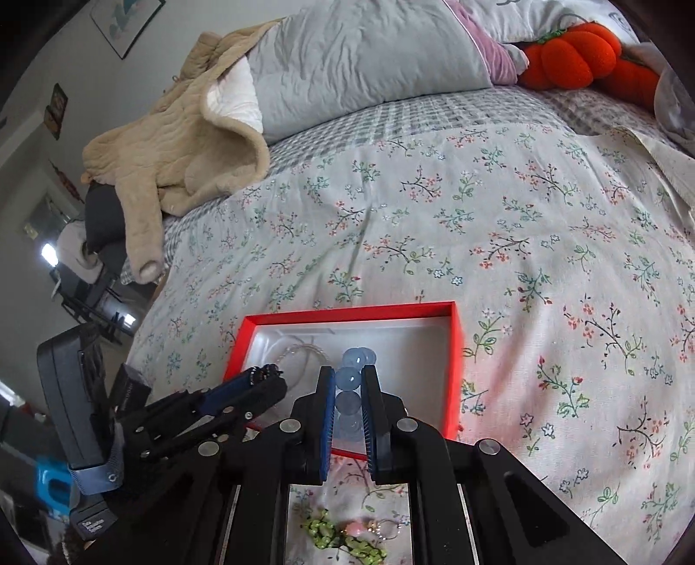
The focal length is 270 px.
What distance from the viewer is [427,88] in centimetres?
42.8

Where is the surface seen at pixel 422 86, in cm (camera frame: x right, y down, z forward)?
(16.1, -47.9, 42.0)

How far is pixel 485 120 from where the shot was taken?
0.931 ft

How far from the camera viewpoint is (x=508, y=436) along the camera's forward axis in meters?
0.14

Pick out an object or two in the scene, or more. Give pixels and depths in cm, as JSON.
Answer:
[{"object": "beige blanket", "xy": [173, 147], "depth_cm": 66.7}]

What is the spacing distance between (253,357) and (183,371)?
18.2 centimetres

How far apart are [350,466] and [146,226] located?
92.5cm

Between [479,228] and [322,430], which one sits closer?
[322,430]

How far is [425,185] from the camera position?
0.997 feet

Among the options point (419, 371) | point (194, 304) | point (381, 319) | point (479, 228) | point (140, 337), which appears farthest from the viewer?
point (140, 337)

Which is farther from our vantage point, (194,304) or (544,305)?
(194,304)

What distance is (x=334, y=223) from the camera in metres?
0.36

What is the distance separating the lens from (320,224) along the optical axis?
1.213 feet

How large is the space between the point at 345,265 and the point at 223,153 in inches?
24.53

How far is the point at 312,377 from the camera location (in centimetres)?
18.8

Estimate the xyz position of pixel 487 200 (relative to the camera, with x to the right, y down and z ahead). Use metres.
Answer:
(0.160, -0.122, 0.261)

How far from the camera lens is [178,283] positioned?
50.9 cm
